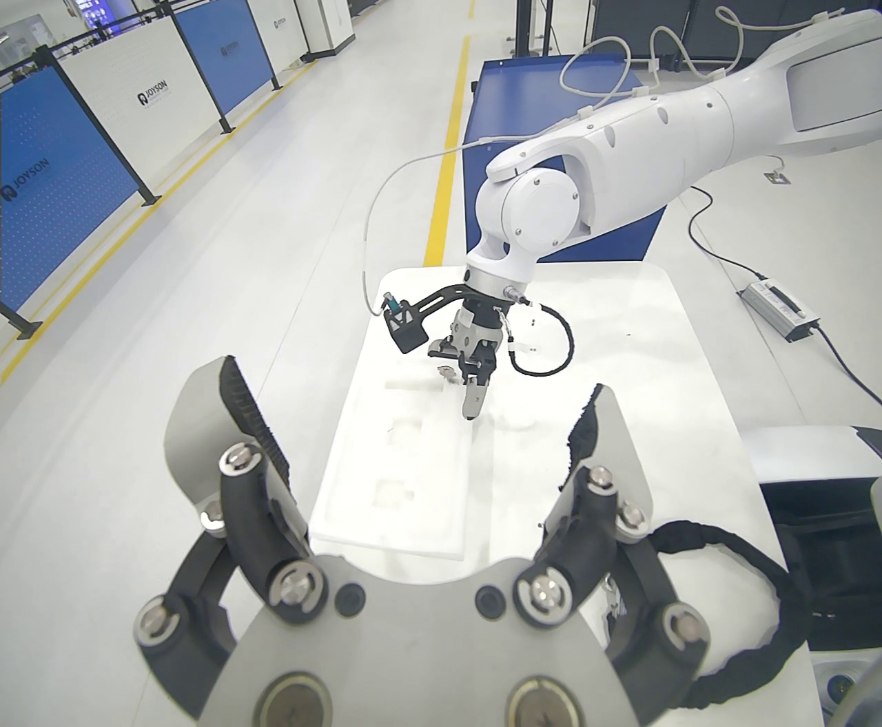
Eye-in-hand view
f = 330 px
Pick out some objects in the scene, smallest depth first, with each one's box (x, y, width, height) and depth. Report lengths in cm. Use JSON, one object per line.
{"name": "white foam tray", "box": [310, 334, 163, 226], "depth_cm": 45.5}
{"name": "blue partition panel", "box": [462, 54, 202, 208], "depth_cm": 76.5}
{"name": "white partition panel", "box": [61, 18, 157, 164], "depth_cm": 251.8}
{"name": "blue partition panel", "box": [178, 0, 94, 114], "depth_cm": 326.1}
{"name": "white partition panel", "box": [248, 0, 60, 74], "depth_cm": 408.3}

